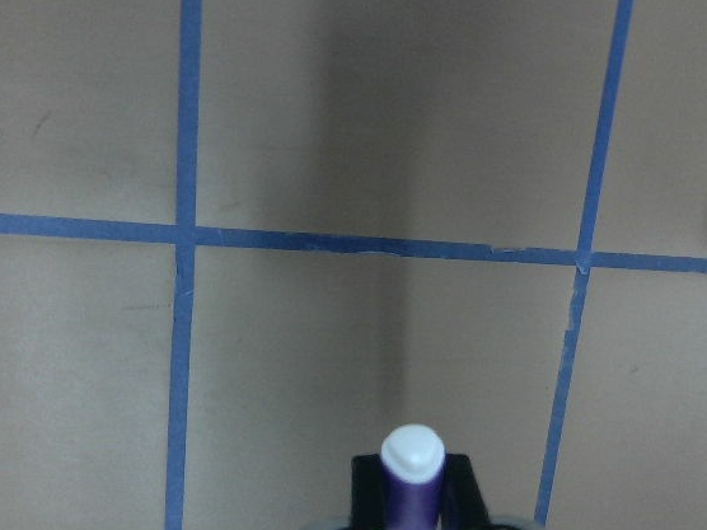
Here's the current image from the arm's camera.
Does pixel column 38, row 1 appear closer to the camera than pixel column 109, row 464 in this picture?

Yes

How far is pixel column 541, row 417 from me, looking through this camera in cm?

Estimated at 38.5 cm.

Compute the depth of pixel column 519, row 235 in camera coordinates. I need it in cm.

Maybe 35.8 cm.

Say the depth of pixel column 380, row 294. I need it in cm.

Close to 34.7 cm.

